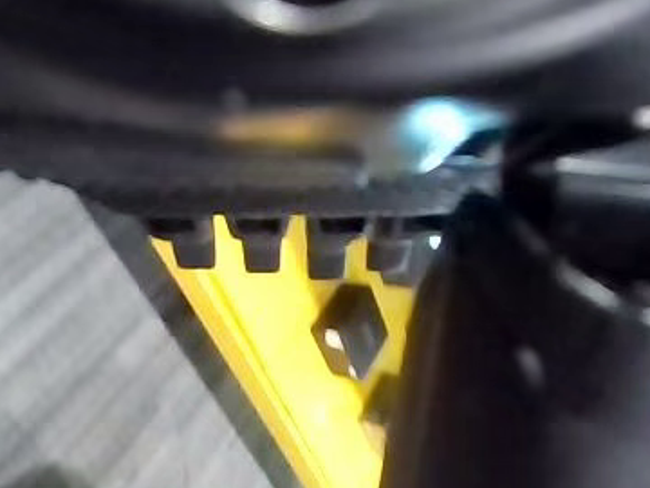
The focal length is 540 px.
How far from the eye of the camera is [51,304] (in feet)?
2.33

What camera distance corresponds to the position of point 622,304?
50 millimetres

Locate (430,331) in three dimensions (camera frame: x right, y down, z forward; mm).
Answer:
(13, 11, 66)

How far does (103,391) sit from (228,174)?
817mm

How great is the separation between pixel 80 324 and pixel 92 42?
0.78 metres

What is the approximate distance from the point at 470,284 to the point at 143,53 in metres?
0.04

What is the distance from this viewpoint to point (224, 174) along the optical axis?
0.203 feet

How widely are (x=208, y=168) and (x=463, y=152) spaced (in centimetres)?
2.8

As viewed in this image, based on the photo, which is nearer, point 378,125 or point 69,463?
point 378,125

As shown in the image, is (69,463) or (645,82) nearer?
(645,82)

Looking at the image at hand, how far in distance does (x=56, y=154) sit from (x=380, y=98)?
0.03 m

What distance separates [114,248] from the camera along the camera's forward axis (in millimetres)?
794

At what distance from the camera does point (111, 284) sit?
78.8 centimetres

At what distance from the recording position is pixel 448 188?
73 millimetres

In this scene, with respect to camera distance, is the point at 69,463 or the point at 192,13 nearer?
the point at 192,13

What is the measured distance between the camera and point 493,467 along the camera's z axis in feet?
0.19

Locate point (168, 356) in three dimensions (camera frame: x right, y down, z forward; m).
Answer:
(-0.265, 0.191, 0.885)

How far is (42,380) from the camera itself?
69.6 cm

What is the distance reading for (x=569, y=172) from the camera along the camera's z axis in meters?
0.06

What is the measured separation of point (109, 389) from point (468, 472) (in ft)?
2.71

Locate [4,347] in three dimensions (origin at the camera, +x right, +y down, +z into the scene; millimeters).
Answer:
(-410, 132, 658)
